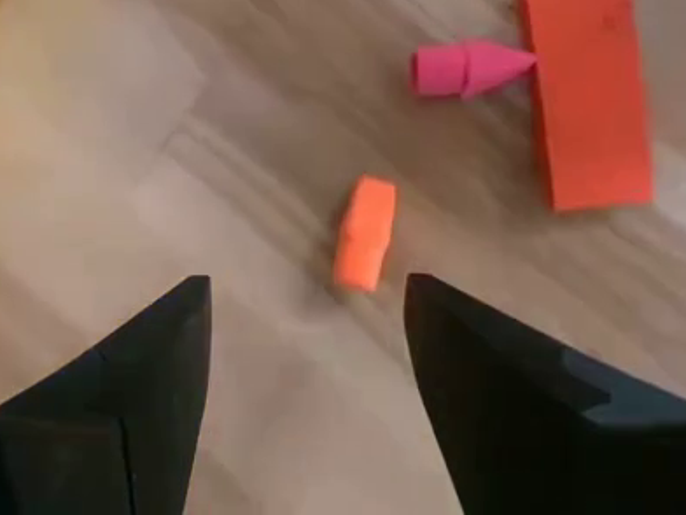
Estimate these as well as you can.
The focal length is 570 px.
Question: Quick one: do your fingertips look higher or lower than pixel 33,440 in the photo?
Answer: Higher

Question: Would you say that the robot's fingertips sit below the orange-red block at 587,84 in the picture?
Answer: Yes

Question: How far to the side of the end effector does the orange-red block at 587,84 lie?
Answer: 6.0cm to the right

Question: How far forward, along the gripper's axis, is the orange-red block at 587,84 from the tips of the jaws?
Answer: Approximately 2.7cm

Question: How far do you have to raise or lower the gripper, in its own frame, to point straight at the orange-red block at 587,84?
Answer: 3.6cm up

